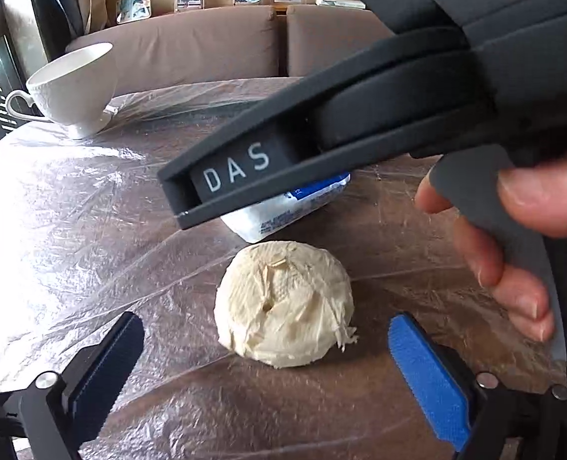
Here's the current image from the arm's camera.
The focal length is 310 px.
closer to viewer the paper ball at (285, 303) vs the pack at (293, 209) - the paper ball
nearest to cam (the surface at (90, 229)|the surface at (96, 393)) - the surface at (96, 393)
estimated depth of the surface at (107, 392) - 2.9 inches
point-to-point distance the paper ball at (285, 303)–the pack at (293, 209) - 2.3 inches
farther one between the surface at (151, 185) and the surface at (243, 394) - the surface at (151, 185)
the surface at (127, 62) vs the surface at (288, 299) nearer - the surface at (288, 299)
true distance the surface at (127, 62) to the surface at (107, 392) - 54.6 inches
